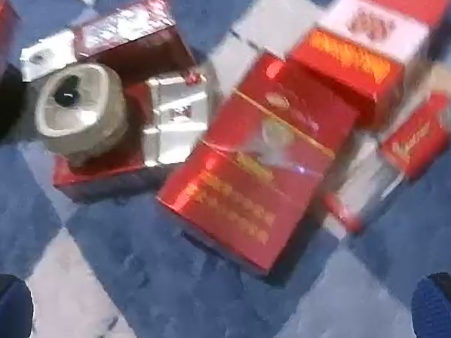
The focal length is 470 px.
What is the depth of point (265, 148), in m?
0.208
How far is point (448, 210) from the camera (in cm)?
19.8
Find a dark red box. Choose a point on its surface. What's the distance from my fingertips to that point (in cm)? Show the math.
Where the fingertips would meet: at (225, 270), depth ≈ 12.9 cm
Dark red box: at (246, 185), depth ≈ 20.1 cm
Ahead = object depth - fingertip depth = 20.1 - 12.9 = 7.2 cm
Right of the fingertips ≈ 0.9 cm
Down from the fingertips ≈ -1.8 cm
Straight-line distance = √(ahead² + right² + down²) = √(7.2² + 0.9² + (-1.8)²) = 7.5 cm
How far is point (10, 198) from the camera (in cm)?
26.7
